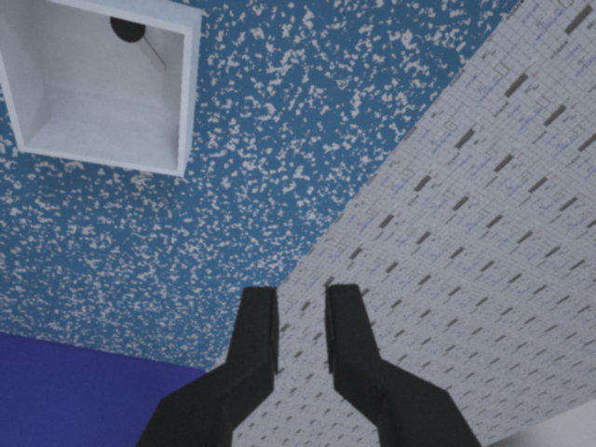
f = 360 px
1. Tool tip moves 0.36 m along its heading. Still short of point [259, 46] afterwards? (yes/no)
No.
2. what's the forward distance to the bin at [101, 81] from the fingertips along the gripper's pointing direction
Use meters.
0.249
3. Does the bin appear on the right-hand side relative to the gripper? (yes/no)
No.
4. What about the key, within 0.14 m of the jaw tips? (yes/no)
No.
